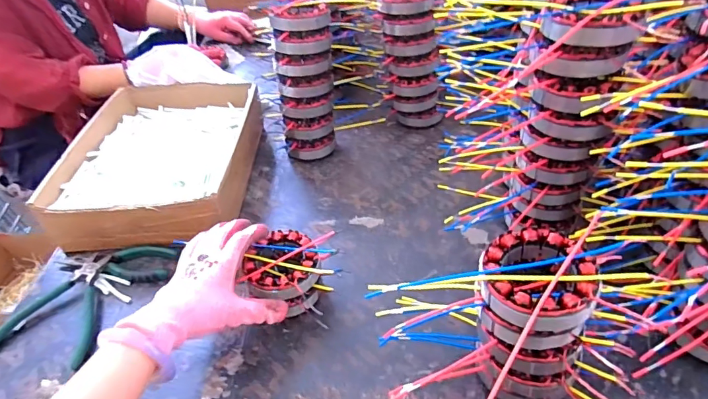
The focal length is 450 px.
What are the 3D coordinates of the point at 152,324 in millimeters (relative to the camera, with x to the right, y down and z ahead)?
(-166, 103, 369)

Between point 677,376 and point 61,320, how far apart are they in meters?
0.670

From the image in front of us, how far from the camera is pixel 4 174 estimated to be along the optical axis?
39.39 inches

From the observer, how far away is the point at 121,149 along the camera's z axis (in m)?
0.691

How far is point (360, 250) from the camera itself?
1.931 ft

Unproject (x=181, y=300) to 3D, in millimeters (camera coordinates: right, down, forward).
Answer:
(-152, 89, 397)

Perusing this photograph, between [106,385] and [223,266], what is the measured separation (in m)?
0.139

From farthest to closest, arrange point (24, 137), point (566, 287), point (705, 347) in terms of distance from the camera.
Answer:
1. point (24, 137)
2. point (705, 347)
3. point (566, 287)

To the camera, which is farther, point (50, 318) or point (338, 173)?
point (338, 173)

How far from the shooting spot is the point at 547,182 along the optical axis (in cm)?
50.8

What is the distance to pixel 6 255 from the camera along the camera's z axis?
43.26 inches

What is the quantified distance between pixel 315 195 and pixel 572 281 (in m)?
0.418

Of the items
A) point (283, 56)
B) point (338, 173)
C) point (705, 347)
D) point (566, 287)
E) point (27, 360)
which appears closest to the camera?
point (566, 287)

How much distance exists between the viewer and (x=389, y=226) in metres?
0.620

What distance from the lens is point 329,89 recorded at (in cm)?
69.4

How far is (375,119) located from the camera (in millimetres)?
809

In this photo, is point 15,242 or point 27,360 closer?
point 27,360

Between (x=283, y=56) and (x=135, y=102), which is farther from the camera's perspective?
(x=135, y=102)

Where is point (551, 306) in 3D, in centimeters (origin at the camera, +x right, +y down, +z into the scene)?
(14.2, 7.7, 32.2)

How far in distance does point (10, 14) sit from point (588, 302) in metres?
1.005

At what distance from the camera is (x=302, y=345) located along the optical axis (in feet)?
1.618

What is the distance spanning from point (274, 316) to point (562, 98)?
1.177 ft

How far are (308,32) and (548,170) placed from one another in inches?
14.59
